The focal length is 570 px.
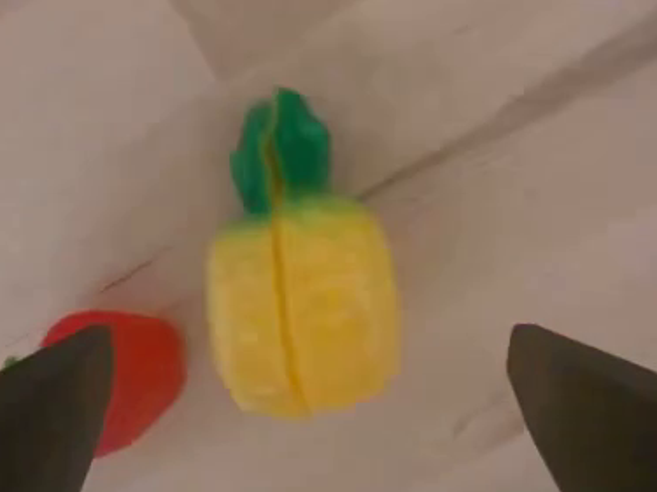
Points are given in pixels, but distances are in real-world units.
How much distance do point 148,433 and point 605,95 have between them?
17.1 cm

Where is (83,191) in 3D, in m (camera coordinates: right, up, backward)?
(-0.073, 0.016, -0.160)

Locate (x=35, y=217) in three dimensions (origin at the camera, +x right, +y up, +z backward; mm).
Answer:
(-88, 8, -160)

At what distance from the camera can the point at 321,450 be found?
0.184m

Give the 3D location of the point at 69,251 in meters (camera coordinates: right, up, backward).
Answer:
(-0.078, -0.002, -0.163)

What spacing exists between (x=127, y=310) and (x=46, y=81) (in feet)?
0.233

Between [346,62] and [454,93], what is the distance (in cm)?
3.2

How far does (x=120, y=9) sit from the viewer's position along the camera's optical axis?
151mm

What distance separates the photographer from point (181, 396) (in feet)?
0.576

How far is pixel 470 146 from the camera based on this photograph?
0.167 meters

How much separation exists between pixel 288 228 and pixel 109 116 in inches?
2.69

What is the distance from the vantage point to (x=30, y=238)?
16.1 centimetres

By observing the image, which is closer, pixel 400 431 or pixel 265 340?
pixel 265 340

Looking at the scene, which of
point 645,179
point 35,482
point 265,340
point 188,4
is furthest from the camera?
point 645,179

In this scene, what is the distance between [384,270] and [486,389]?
0.072 metres

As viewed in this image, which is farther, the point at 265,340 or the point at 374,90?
the point at 374,90

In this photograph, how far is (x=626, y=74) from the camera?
0.548ft

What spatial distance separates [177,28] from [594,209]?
5.15 inches

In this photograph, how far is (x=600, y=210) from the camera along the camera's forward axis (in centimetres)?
17.4

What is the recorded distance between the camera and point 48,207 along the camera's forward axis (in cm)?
16.0

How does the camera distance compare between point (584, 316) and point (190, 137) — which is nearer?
point (190, 137)

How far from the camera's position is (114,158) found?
0.522 ft

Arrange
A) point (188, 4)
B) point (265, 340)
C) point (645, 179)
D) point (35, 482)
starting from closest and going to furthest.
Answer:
point (35, 482)
point (265, 340)
point (188, 4)
point (645, 179)
